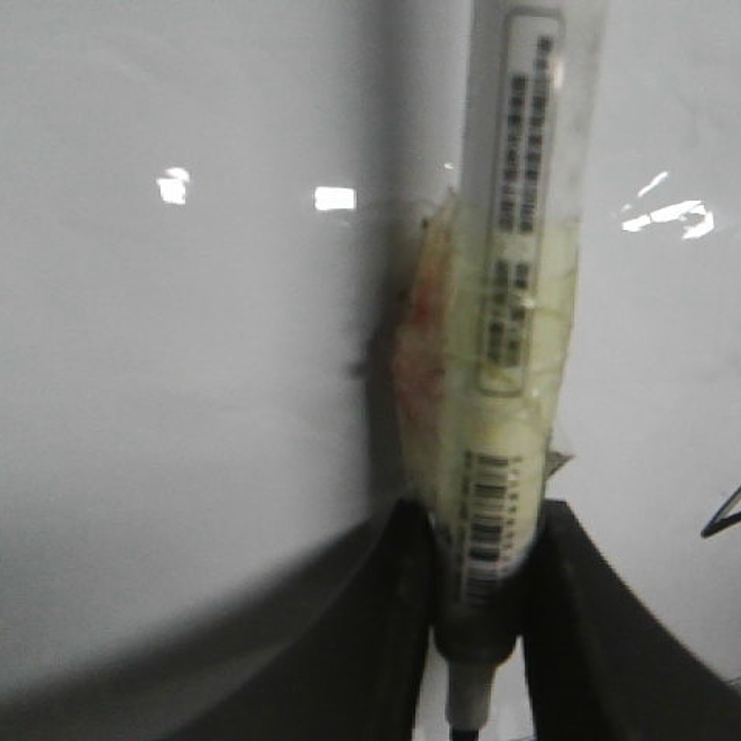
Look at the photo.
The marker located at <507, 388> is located 1.6 in from the end effector's fingertips.
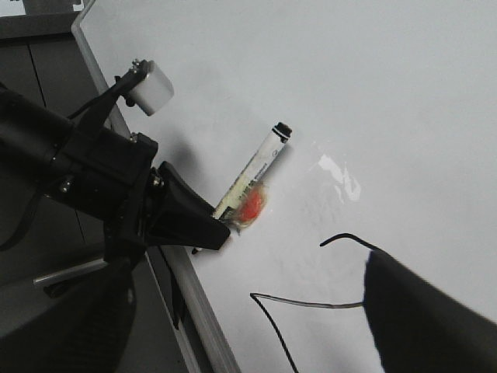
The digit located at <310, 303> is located 6.6 in from the end effector's fingertips.
